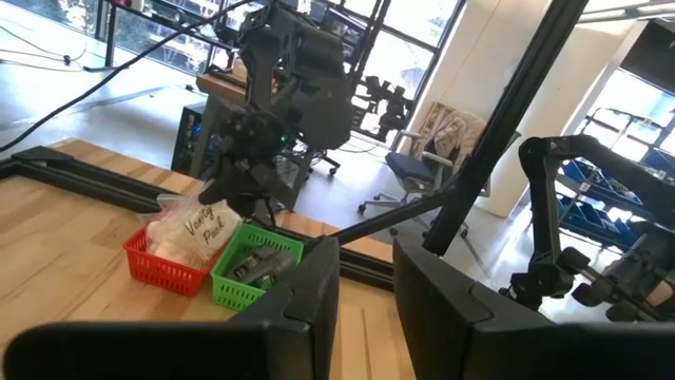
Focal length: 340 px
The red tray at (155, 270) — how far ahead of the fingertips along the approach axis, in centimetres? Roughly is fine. around 29 cm
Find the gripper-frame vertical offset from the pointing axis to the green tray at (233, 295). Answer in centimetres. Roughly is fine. down 23 cm
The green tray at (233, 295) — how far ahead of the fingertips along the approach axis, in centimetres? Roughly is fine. around 29 cm
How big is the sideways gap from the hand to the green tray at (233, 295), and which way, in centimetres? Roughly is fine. left 16 cm
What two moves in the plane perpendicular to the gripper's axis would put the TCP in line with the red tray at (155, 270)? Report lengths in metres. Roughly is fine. left 0.26 m, then down 0.20 m
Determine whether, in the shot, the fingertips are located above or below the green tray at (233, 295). above
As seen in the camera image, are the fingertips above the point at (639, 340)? yes
